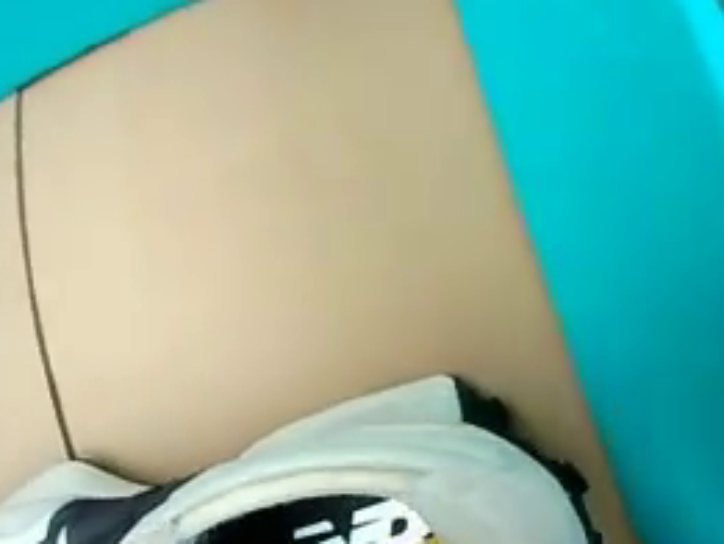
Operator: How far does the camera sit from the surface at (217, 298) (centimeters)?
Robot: 22.0 centimeters
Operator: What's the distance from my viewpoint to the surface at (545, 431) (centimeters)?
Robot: 20.3 centimeters
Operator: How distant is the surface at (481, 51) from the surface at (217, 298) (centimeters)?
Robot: 13.6 centimeters
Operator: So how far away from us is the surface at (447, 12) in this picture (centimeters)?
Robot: 23.3 centimeters
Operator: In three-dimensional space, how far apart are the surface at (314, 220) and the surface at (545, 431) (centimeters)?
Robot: 11.7 centimeters
